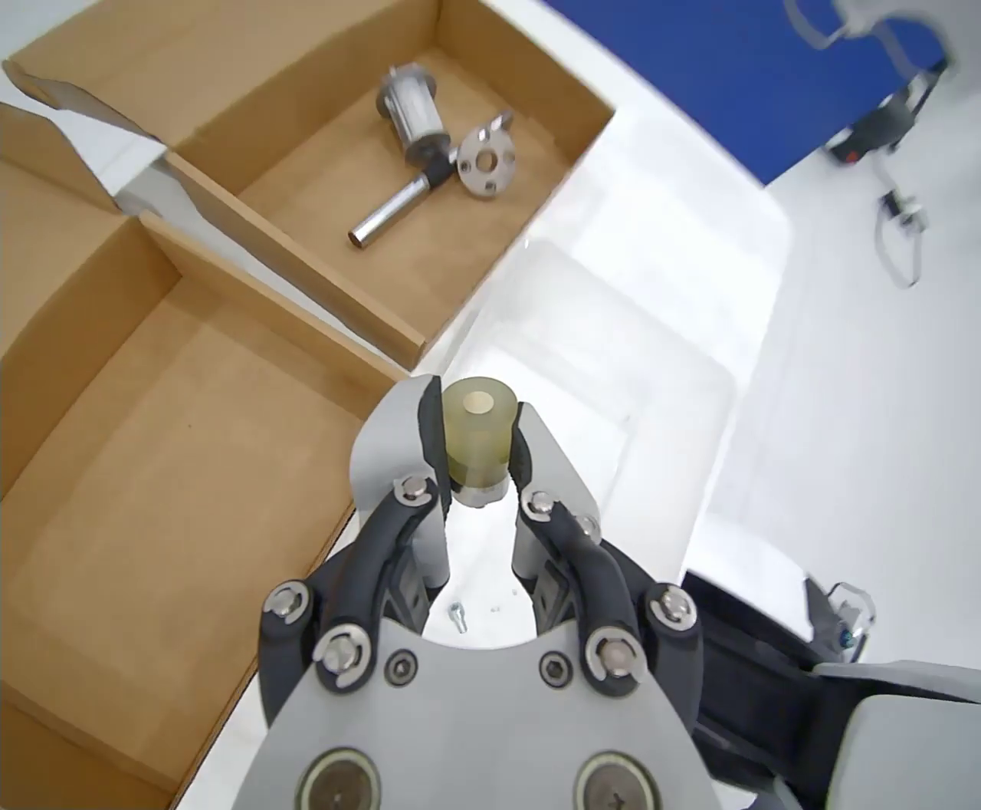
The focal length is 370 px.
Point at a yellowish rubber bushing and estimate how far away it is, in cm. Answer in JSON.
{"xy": [477, 452], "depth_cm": 12.1}
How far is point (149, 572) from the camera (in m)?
0.23
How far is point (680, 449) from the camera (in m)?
0.37
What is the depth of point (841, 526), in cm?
124.8
